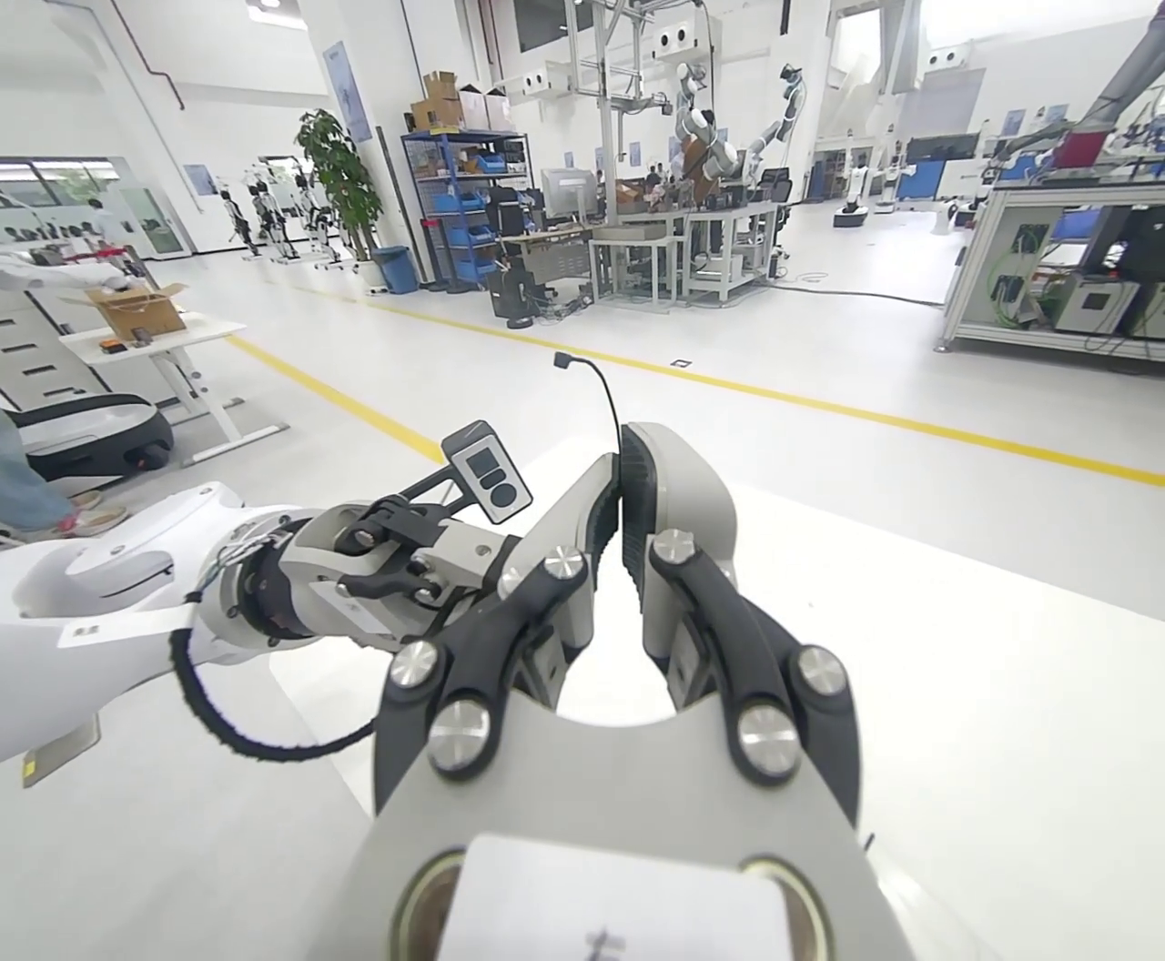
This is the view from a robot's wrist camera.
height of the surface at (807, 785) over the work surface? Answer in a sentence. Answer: Its height is 37.3 cm.
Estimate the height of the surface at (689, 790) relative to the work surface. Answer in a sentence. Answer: It's 37.4 cm up.
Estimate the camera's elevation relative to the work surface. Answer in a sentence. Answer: It's 44.0 cm up.
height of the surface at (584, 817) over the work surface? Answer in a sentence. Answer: Its height is 37.5 cm.
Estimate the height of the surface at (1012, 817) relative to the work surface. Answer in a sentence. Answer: Its height is 0.0 cm.
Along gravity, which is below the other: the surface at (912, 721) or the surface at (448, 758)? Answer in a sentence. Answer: The surface at (912, 721) is lower.
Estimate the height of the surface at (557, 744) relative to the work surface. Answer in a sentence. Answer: Its height is 37.4 cm.
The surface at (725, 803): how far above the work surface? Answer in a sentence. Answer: It's 37.3 cm up.
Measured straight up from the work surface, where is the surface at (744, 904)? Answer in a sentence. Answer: It's 37.6 cm up.
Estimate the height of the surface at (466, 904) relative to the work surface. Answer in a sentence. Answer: Its height is 37.5 cm.
